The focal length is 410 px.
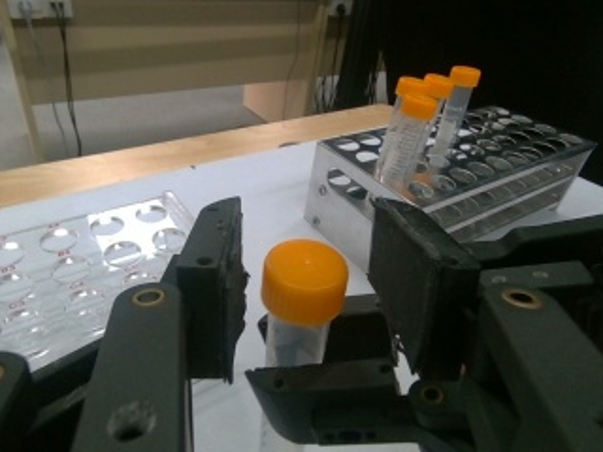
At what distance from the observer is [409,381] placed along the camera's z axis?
0.789 feet

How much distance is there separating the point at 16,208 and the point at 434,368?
0.347 m

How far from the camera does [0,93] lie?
213.0 cm

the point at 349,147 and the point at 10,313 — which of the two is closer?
the point at 10,313

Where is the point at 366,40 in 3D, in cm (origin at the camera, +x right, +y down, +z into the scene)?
(21.8, -63.3, 141.5)

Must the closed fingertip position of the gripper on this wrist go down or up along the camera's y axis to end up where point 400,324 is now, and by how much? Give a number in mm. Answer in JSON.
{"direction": "down", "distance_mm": 20}

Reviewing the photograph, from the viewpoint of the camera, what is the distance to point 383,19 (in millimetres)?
1396

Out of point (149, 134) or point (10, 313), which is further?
point (149, 134)

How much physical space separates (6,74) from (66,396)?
304.9 centimetres

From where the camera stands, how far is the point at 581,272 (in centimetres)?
10.8

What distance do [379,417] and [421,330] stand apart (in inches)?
1.30

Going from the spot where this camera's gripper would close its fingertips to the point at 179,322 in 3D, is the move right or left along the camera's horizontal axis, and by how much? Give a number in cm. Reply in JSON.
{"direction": "left", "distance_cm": 1.9}

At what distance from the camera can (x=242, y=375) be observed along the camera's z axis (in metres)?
0.228

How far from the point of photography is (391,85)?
1497 mm

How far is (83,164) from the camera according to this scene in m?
0.415

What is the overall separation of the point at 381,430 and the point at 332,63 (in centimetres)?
189.6

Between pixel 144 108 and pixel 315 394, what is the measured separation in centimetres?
238.4

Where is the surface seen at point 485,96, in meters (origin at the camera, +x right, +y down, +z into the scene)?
(0.511, -0.362, 1.190)

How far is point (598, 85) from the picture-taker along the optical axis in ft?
3.147

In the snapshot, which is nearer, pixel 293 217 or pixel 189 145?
pixel 293 217

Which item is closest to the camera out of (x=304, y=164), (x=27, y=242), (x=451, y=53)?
(x=27, y=242)

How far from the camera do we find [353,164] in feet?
0.976

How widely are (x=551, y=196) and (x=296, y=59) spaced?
150.1cm

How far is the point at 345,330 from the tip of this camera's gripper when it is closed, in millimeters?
46

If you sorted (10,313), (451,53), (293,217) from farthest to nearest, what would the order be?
(451,53) → (293,217) → (10,313)

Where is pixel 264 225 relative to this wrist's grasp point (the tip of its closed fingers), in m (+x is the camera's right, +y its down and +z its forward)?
(-0.031, -0.003, 0.232)

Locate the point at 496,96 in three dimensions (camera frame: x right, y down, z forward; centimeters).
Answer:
(52.9, -35.3, 116.3)
